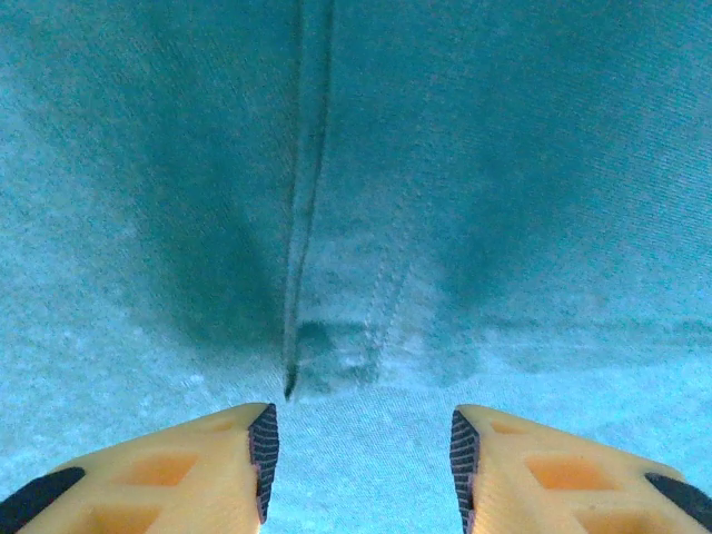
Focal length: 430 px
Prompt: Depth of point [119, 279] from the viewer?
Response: 8.5 cm

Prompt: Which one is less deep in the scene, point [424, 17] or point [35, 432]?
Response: point [424, 17]

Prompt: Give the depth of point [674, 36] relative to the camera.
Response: 7.9 cm

